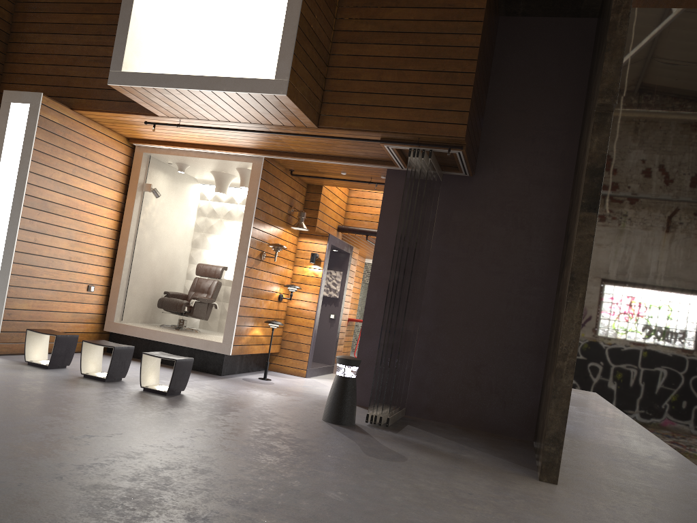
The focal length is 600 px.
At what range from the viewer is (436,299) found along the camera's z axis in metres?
7.46

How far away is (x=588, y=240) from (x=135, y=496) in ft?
13.2

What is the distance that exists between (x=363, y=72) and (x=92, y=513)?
510cm

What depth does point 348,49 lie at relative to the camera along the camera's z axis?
6507mm

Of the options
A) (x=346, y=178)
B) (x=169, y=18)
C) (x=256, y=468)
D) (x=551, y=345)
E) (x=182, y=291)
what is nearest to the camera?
(x=256, y=468)

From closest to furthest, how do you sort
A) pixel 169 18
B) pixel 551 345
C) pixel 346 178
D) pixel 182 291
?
1. pixel 551 345
2. pixel 169 18
3. pixel 346 178
4. pixel 182 291

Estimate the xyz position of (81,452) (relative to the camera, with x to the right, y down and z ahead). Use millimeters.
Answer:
(-1708, 1028, 3855)

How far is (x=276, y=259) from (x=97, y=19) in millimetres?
3856

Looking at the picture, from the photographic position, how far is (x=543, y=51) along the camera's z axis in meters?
7.33

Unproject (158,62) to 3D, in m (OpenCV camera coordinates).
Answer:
(-2.11, -2.55, 6.72)

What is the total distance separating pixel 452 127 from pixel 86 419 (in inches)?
171

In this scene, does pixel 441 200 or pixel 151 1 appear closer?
pixel 151 1

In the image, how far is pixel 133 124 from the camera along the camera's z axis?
25.2ft

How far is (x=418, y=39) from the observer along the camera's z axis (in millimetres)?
6302

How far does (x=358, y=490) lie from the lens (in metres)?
4.00

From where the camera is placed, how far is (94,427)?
4.52 m

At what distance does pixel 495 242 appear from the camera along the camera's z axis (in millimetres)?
7316

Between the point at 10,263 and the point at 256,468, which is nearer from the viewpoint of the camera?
the point at 256,468

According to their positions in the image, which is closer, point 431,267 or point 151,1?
point 151,1

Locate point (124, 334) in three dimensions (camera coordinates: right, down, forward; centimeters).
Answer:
(-315, 60, 847)

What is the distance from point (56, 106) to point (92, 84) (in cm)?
52

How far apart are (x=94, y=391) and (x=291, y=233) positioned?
4326mm

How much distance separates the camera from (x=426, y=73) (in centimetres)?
625
